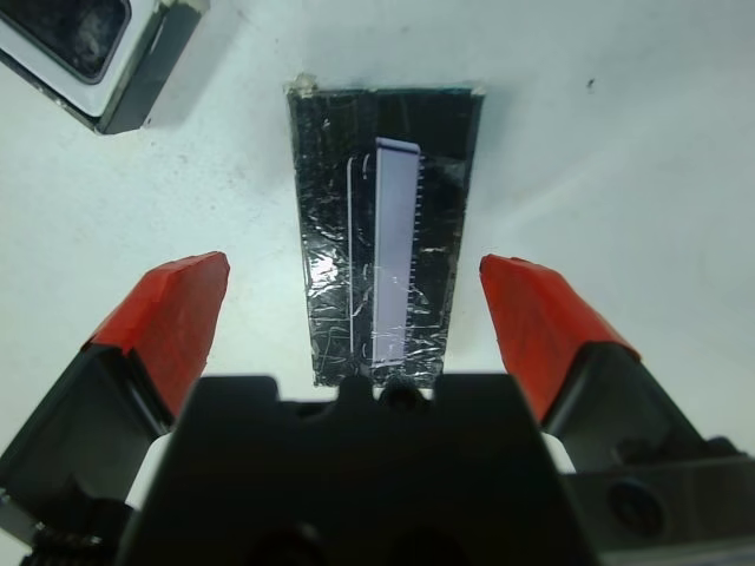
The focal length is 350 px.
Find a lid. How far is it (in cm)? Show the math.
Pixel: (383, 230)
Opposite edges: (300, 230), (460, 239)
Apparent size = sqrt((460 - 300)^2 + (239 - 230)^2) = 160 px
True size ≈ 5.8 cm
Depth = focal length * true size / apparent size = 350 * 5.8 / 160 = 12.7 cm
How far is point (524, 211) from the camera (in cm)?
14.6
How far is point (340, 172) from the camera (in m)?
0.118
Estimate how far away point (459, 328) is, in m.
0.179
